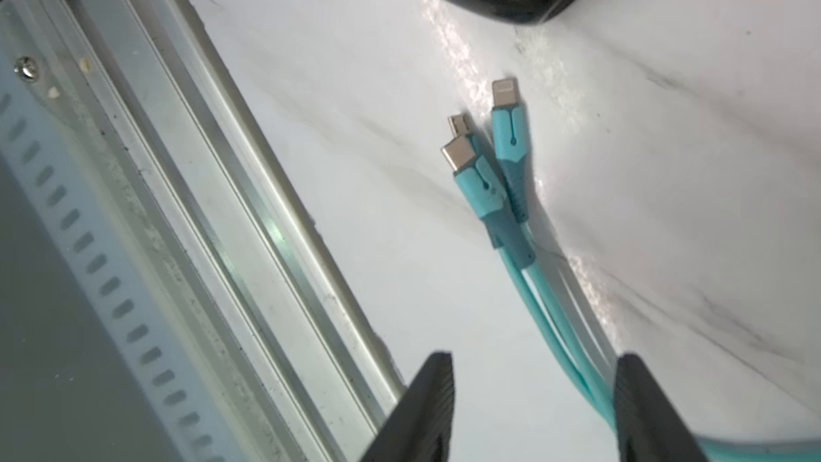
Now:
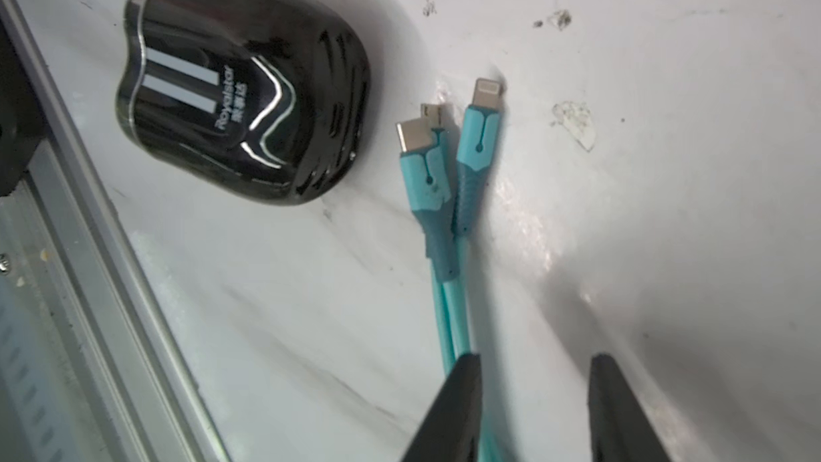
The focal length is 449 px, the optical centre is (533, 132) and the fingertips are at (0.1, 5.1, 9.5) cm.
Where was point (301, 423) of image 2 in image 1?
[451, 266]
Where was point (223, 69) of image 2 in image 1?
out of view
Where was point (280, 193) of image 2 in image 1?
[532, 8]
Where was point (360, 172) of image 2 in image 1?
[578, 4]
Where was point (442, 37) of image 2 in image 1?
out of view
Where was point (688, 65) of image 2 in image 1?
out of view
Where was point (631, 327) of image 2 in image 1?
out of view
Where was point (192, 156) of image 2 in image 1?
out of view
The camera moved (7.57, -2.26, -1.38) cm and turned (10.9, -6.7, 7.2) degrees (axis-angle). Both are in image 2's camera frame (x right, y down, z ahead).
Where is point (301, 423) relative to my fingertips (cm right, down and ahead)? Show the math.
In image 1: (451, 266)
Lens distortion: small
Without the rotation = (451, 266) rotated by (-10.9, 6.7, -7.2) degrees = (524, 370)
Parallax in x = 524 - 301 = 223 px
Pixels from centre = 524 - 533 = -9 px
Depth = (focal length * move right - pixels from centre * move ahead) / parallax = (449 * 7.57 - (-9) * (-1.38)) / 223 = (3398.93 - 12.42) / 223 = 3386.51 / 223 = 15.2 cm
Right of the camera: about -7.9 cm
Down from the camera: about 9.2 cm
From the fingertips = (right, down, depth) - fingertips = (-7.9, 9.2, 15.2) - (0.1, 5.1, 9.5) = (-8.0, 4.1, 5.7) cm
Is that point where the fingertips would close? no
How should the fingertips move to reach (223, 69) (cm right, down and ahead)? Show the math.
In image 1: out of view, so can't triangulate
Depth by eye: about 11.3 cm
Right of the camera = (x - centre x) * depth / focal length = (223 - 533) * 11.3 / 449 = -7.8 cm
Down from the camera = (y - centre y) * depth / focal length = (69 - 132) * 11.3 / 449 = -1.6 cm
From the fingertips = (right, down, depth) - fingertips = (-7.8, -1.6, 11.3) - (0.1, 5.1, 9.5) = (-7.9, -6.7, 1.8) cm
Is that point where the fingertips would close? no
